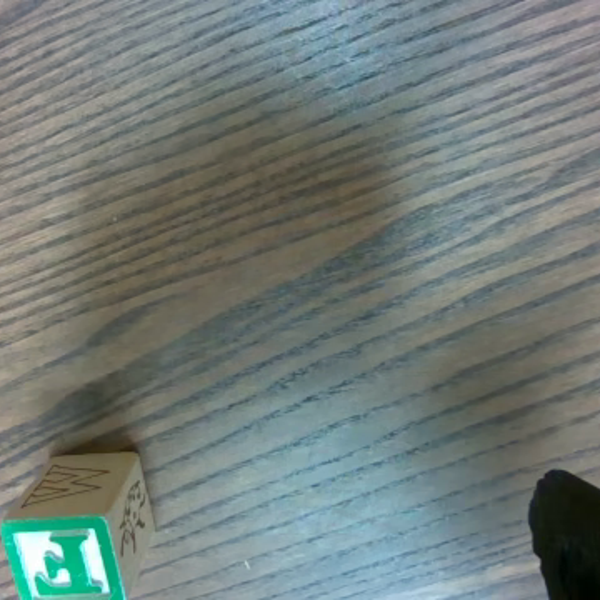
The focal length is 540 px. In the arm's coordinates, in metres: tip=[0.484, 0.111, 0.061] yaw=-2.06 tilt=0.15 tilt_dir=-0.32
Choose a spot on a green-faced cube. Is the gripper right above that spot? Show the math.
Green-faced cube: at (75, 527)
Where the gripper would land: (280, 356)
Error right in the picture: about -0.052 m
Error up in the picture: about -0.037 m
Picture right, in the arm's axes = (cos(yaw), sin(yaw)) = (cos(-2.06), sin(-2.06)) = (-0.470, -0.883)
Picture up, in the arm's axes = (-sin(yaw), cos(yaw)) = (0.883, -0.470)
Move = error right * picture right + error up * picture up = -0.052 * (-0.470, -0.883) + (-0.037) * (0.883, -0.470) = (-0.008, 0.063) m
New position = tip + move = (0.484, 0.111) + (-0.008, 0.063) = (0.476, 0.174) m
Distance to move = sqrt((-0.008)^2 + 0.063^2) = 0.064 m
Lined up (within 0.02 m)? 0.064 >= 0.02, so no
